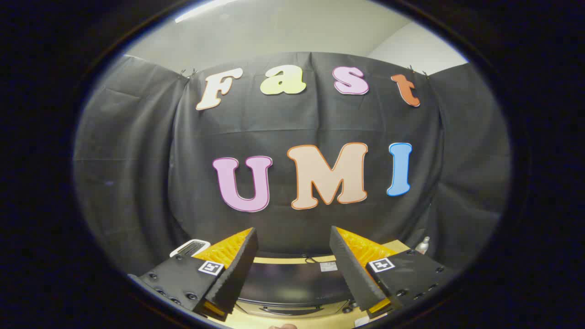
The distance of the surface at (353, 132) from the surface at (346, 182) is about 25.6 centimeters.
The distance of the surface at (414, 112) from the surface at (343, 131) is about 51.6 centimeters.
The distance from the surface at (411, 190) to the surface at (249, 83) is 106.7 centimeters.
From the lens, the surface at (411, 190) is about 63.5 centimeters away.
